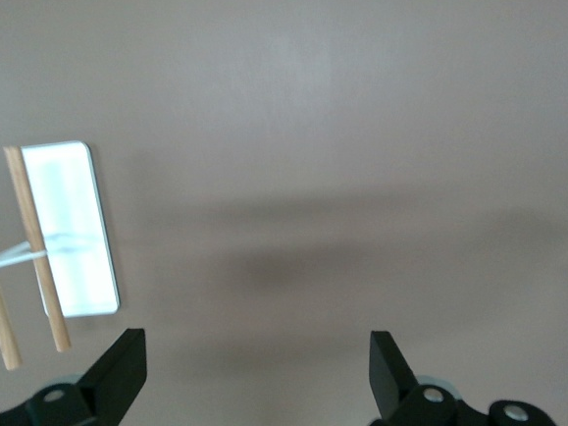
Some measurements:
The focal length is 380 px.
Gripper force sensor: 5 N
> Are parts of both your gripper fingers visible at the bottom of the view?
Yes, both are.
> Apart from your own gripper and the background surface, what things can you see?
I can see a pale, shiny rectangular panel with rounded corners, two light wooden rods and a thin whitish band.
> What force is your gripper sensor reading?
5 N
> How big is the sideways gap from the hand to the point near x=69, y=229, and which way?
Best guess: 11 inches to the left.
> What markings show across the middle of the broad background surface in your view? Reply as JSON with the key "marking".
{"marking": "soft, blurry darker patches"}
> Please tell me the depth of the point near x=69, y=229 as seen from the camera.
Looks like 20 inches.
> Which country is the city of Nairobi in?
Nairobi is in Kenya.
